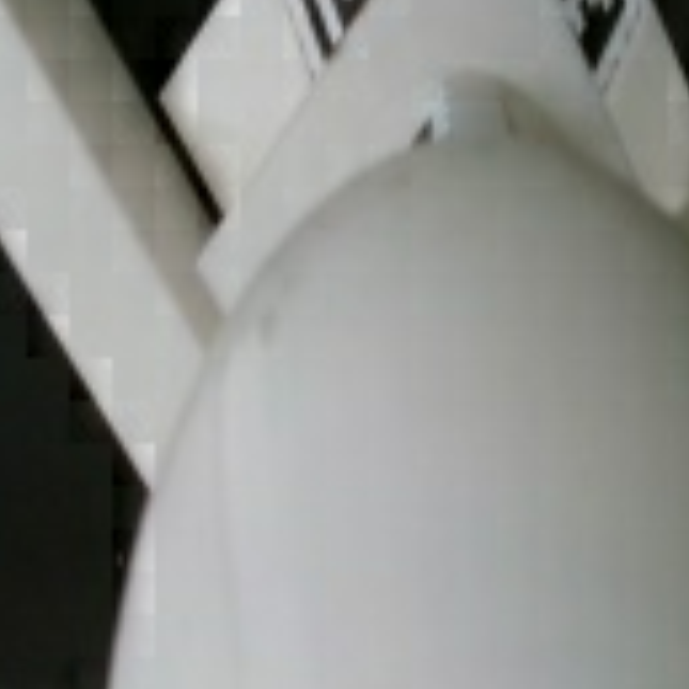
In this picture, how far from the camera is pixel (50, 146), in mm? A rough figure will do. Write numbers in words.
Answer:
One hundred sixty-one millimetres
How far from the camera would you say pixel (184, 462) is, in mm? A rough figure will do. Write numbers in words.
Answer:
Sixty-two millimetres
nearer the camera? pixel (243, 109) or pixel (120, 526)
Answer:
Pixel (243, 109)
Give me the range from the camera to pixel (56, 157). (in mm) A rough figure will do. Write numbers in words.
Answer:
One hundred sixty-one millimetres
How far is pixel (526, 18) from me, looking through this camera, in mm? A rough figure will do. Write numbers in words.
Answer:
One hundred seventeen millimetres
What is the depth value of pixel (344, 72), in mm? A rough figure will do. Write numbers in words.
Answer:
One hundred twenty-two millimetres
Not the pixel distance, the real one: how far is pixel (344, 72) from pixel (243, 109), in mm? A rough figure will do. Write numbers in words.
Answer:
Sixty millimetres
